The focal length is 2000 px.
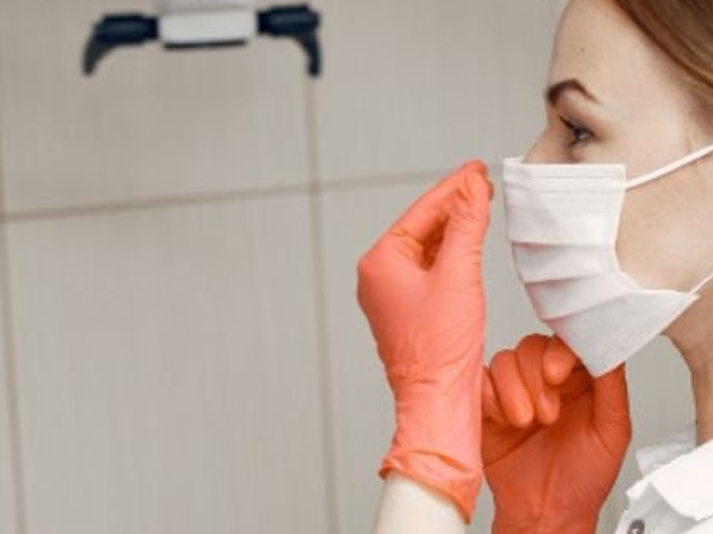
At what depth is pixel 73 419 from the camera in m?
2.09

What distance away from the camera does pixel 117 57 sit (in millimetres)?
2093

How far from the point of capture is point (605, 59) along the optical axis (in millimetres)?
1284

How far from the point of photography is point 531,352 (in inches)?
56.3

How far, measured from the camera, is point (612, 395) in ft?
4.73

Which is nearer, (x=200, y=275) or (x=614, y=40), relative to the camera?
(x=614, y=40)

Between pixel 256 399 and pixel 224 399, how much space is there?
0.13 feet

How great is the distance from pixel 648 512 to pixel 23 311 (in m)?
0.94

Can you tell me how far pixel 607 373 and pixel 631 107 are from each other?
23cm

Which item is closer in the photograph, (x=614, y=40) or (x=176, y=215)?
(x=614, y=40)

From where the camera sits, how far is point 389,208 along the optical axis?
228 cm

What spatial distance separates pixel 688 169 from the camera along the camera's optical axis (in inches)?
49.5

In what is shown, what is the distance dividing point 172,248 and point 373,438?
1.09 ft

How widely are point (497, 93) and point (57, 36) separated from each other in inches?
21.5

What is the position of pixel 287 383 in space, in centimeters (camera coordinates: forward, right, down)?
(223, -8, 13)

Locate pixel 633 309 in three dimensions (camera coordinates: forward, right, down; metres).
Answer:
(1.29, 0.17, 0.03)

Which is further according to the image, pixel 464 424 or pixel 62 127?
pixel 62 127

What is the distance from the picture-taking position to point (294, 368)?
2.23m

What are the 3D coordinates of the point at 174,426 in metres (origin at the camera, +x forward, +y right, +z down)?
(2.16, -0.20, 0.17)

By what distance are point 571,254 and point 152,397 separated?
927 millimetres

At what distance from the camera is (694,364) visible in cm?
133
